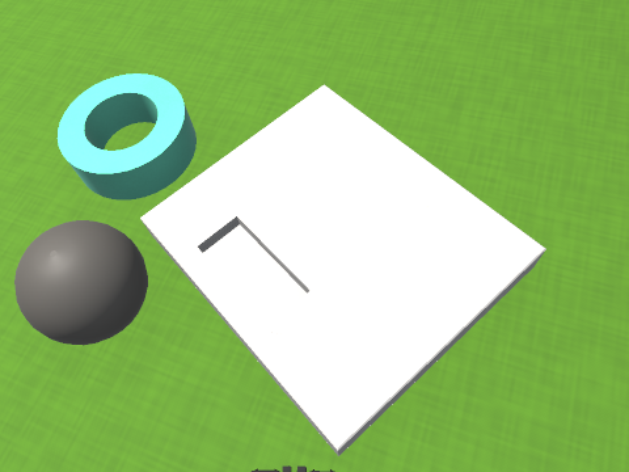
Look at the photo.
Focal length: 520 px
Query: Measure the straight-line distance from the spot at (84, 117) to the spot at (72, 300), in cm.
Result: About 9.7 centimeters
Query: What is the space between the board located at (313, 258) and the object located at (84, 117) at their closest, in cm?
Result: About 1.6 centimeters
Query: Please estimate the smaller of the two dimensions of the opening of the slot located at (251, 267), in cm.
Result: About 1.9 centimeters
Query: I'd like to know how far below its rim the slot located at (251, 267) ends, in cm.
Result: About 0.6 centimeters
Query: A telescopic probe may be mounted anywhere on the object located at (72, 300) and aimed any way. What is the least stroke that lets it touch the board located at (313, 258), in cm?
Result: About 0.9 centimeters
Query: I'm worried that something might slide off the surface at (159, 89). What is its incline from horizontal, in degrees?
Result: About 0°
